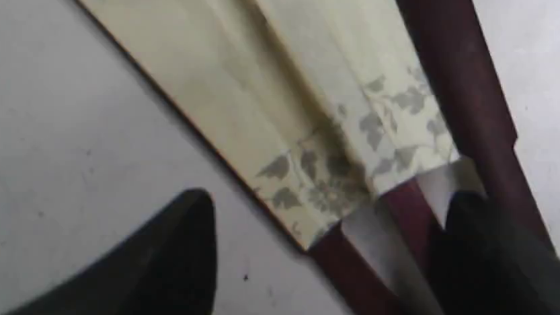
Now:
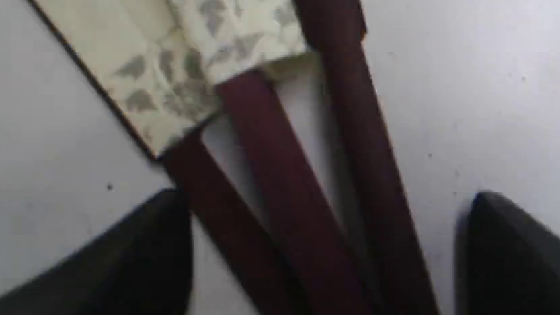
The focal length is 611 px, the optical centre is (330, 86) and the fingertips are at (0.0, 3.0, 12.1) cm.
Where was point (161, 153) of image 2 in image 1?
[310, 247]
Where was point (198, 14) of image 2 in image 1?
[359, 130]
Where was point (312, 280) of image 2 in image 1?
out of view
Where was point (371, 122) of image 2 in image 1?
[529, 221]
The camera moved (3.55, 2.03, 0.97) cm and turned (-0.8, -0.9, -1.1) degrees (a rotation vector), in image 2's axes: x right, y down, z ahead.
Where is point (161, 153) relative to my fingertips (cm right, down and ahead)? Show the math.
Same point in image 1: (310, 247)
Lens distortion: small
Corrected for the turn = (310, 247) rotated by (0.8, 0.9, 1.1) degrees = (317, 238)
Parallax in x = 317 - 161 = 156 px
Pixels from centre = 317 - 330 = -13 px
Depth = (focal length × move right - pixels from centre × move ahead) / parallax = (611 × 3.55 - (-13) × 0.97) / 156 = (2169.05 - (-12.61)) / 156 = 2181.66 / 156 = 14.0 cm
Right of the camera = (x - centre x) × depth / focal length = (161 - 330) × 14.0 / 611 = -3.9 cm
Down from the camera = (y - centre y) × depth / focal length = (153 - 86) × 14.0 / 611 = 1.5 cm
Offset = (right, down, depth) - fingertips = (-3.9, 1.5, 14.0) - (0.0, 3.0, 12.1) = (-3.9, -1.5, 1.9) cm
Between the fingers? no
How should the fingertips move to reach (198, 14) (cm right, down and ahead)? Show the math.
Same point in image 1: (359, 130)
Lens distortion: small
Corrected for the turn = (359, 130) rotated by (0.8, 0.9, 1.1) degrees = (368, 122)
Parallax in x = 368 - 198 = 170 px
Pixels from centre = 368 - 330 = 38 px
Depth = (focal length × move right - pixels from centre × move ahead) / parallax = (611 × 3.55 - 38 × 0.97) / 170 = (2169.05 - 36.86) / 170 = 2132.19 / 170 = 12.5 cm
Right of the camera = (x - centre x) × depth / focal length = (198 - 330) × 12.5 / 611 = -2.7 cm
Down from the camera = (y - centre y) × depth / focal length = (14 - 86) × 12.5 / 611 = -1.5 cm
Offset = (right, down, depth) - fingertips = (-2.7, -1.5, 12.5) - (0.0, 3.0, 12.1) = (-2.7, -4.5, 0.4) cm
Between the fingers? no
